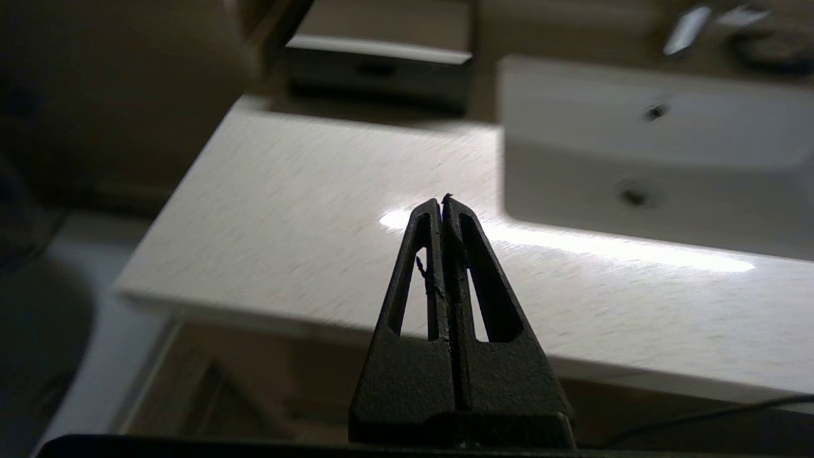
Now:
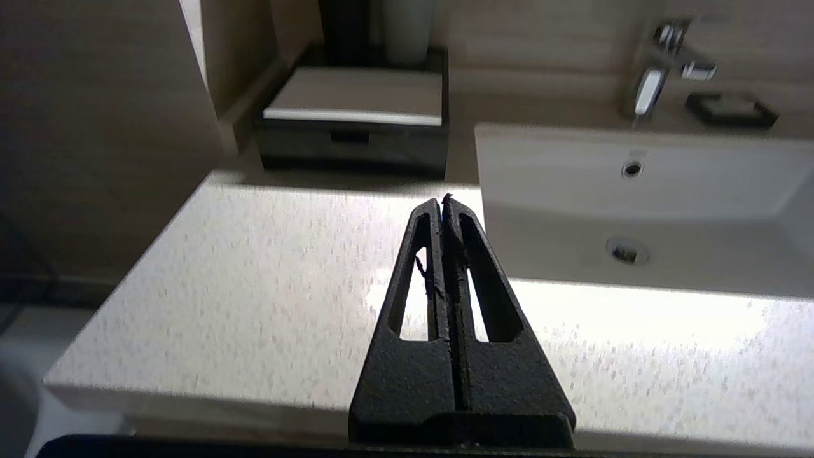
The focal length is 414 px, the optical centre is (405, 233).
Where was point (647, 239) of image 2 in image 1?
[659, 184]
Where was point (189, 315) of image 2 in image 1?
[229, 239]
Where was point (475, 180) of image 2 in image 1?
[497, 119]
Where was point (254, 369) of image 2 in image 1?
[288, 289]
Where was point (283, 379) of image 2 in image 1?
[313, 300]
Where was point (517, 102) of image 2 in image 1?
[549, 32]
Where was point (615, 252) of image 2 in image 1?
[625, 193]
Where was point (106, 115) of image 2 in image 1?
[133, 32]
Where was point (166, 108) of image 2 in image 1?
[192, 28]
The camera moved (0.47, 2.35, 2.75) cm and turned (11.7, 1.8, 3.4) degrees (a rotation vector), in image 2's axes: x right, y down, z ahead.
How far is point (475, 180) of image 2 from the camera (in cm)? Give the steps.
Match in image 1: (497, 119)
Lens distortion: small
Without the rotation = (497, 119) rotated by (-11.7, -1.8, -3.4) degrees = (476, 202)
Disparity in y = 202 - 180 = 22 px
Pixels from centre = 202 - 233 = -31 px
Depth = (focal length * move down - pixels from centre * move ahead) / disparity = (414 * 2.35 - (-31) * 2.75) / 22 = (972.9 - (-85.25)) / 22 = 1058.15 / 22 = 48.1 cm
